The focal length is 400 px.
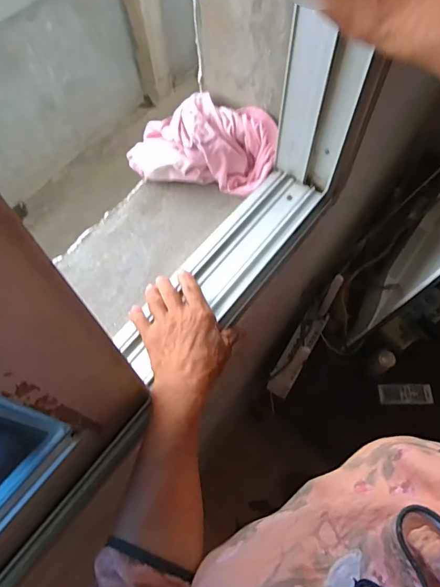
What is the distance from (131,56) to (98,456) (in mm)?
2287

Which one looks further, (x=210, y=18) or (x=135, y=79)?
(x=135, y=79)

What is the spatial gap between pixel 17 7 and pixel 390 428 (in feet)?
6.055

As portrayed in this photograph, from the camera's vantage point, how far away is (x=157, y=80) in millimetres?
2308

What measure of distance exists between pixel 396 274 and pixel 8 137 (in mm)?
1729

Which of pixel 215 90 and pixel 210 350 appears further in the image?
pixel 215 90

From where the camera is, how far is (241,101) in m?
0.587

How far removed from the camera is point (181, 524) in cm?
34.7

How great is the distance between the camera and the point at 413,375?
0.972 m

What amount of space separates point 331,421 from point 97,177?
1.672m

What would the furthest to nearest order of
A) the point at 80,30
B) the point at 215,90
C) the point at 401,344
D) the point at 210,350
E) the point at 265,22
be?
the point at 80,30 → the point at 401,344 → the point at 215,90 → the point at 265,22 → the point at 210,350

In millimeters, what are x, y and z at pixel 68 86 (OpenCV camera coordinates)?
(-725, -996, 1965)

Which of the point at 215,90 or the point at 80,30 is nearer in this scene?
the point at 215,90

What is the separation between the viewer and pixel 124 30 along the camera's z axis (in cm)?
206.5

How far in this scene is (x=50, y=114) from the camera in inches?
75.67

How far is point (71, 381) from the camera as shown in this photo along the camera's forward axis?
265mm

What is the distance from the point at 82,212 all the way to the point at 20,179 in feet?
1.047

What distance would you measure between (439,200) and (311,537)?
2.904 ft

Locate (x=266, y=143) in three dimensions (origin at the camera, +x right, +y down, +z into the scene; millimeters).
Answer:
(65, -211, 567)

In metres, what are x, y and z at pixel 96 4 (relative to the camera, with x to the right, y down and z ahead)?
(-0.565, -1.320, 1.868)

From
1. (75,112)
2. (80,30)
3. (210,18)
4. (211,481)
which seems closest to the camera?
(210,18)

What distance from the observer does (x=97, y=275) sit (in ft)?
1.825

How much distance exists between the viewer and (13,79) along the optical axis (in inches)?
65.64
